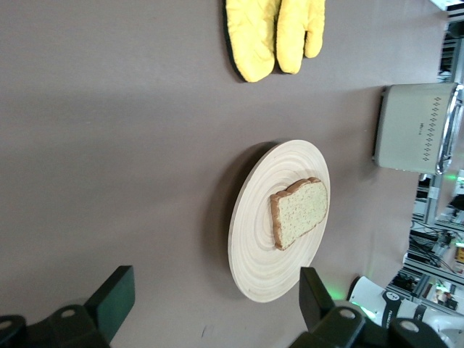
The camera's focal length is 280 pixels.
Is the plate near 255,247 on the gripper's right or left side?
right
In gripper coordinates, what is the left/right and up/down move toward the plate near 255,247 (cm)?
4.7 right / 9.1 down
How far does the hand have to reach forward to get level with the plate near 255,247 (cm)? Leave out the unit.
32.5
